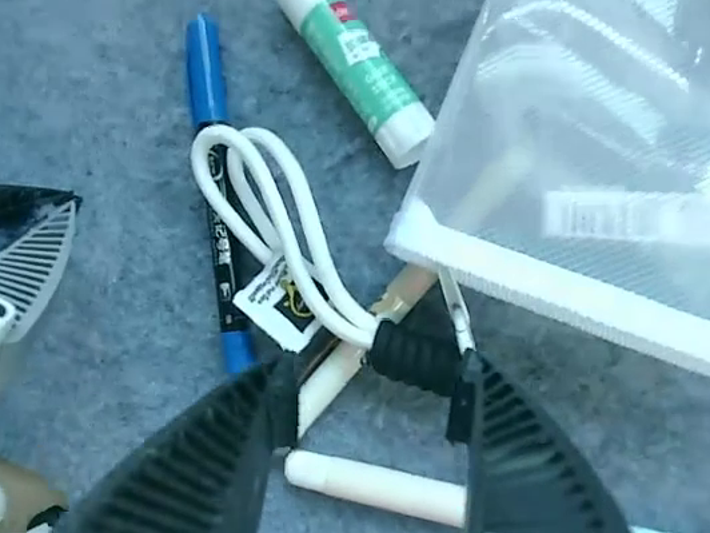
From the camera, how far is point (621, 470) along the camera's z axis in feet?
0.635

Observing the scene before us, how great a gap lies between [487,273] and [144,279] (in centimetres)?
12.8

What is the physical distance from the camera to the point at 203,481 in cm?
9.1

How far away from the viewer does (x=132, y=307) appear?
0.750 ft

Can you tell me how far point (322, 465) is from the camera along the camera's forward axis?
8.10 inches

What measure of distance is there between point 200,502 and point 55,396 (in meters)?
0.172

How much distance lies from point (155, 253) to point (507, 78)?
144 mm

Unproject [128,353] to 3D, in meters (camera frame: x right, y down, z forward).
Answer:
(-0.086, 0.033, 0.227)

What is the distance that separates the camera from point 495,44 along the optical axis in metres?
0.210

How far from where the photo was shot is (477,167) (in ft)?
0.680

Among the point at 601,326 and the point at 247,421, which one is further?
the point at 601,326

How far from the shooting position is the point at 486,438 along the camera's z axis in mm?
102

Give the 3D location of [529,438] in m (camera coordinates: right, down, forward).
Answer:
(0.029, 0.029, 0.102)

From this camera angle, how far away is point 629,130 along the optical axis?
0.659ft

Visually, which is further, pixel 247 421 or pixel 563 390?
pixel 563 390

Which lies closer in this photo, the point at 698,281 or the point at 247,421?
the point at 247,421

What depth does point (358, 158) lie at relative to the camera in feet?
0.716

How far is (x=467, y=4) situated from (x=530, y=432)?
16.4 centimetres

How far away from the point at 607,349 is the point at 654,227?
42mm

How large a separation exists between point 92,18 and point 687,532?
283 millimetres

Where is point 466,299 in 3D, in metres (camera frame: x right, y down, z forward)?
(0.038, 0.011, 0.207)
